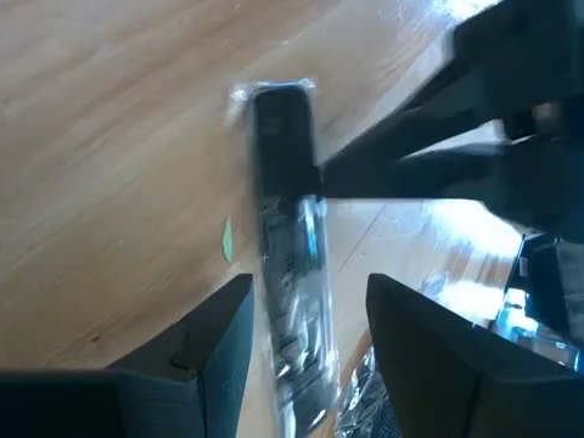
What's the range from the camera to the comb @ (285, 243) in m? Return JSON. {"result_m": 0.129}
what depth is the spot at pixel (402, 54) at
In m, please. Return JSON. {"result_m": 0.181}
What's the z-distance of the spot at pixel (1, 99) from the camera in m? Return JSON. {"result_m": 0.066}
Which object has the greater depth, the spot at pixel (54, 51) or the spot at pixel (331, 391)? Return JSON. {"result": "spot at pixel (331, 391)"}
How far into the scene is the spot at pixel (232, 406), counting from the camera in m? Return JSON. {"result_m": 0.077}
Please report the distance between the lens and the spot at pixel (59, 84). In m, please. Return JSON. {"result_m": 0.073}
